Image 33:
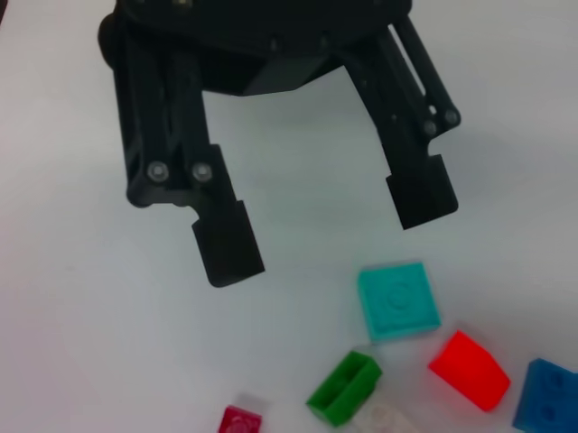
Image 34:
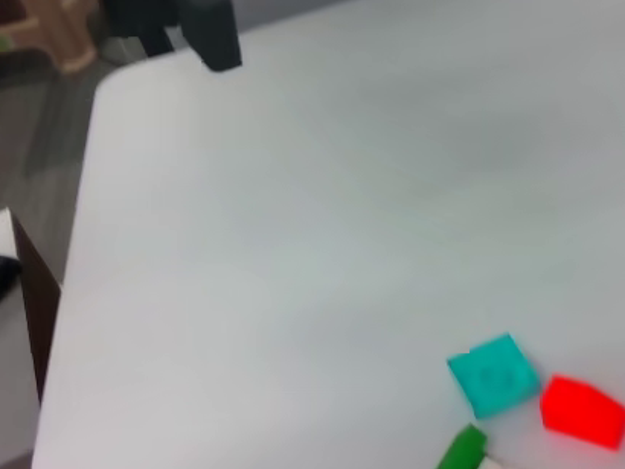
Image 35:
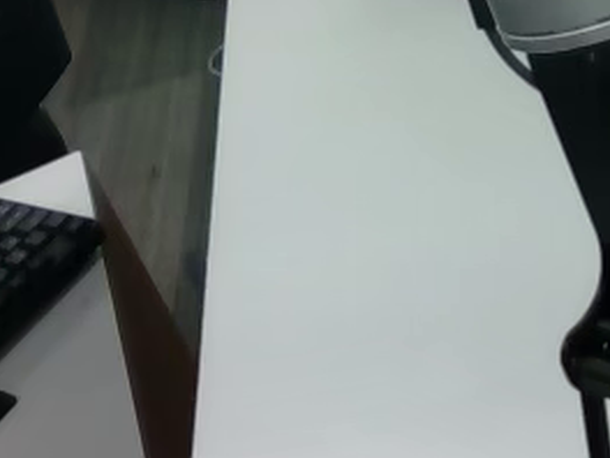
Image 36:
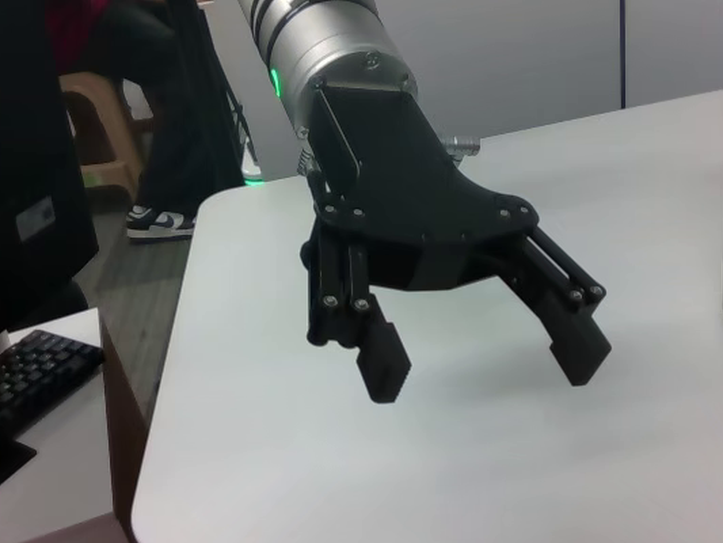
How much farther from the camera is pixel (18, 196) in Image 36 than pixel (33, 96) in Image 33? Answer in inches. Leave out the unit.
18.9

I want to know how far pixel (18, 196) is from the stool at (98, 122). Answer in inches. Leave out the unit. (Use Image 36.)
65.8

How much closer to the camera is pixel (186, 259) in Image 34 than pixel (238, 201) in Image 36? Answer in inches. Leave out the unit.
7.3

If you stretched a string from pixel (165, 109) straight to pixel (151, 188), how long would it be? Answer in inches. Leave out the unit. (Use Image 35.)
7.1

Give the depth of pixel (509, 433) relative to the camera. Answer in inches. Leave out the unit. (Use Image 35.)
17.7

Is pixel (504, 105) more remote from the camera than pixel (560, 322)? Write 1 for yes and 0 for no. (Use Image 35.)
1

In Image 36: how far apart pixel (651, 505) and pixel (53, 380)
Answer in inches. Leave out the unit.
25.7

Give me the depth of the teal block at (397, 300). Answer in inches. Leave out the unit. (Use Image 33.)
9.9

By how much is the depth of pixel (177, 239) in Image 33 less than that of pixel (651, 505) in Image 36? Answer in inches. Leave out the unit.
4.4

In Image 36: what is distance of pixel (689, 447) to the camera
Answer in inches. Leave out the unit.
16.0

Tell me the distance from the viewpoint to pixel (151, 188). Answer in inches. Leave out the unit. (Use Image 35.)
75.9

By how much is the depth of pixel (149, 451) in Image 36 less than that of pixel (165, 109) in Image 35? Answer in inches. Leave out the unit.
62.7

